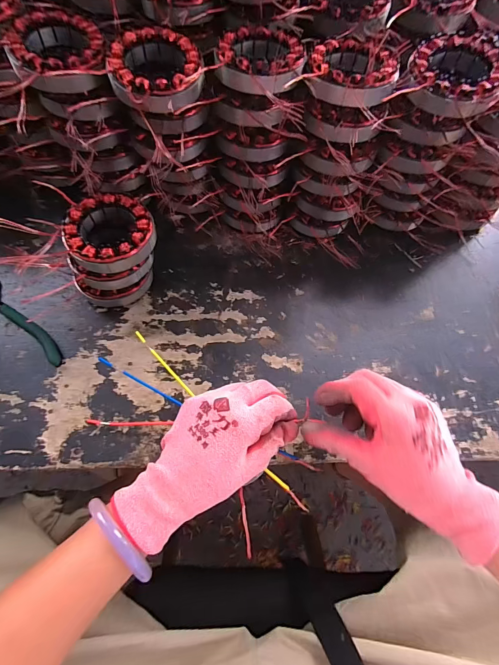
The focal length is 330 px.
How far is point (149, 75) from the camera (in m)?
0.292
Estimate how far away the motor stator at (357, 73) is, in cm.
31.5
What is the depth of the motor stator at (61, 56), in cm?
30.6
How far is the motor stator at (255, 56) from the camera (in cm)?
31.7
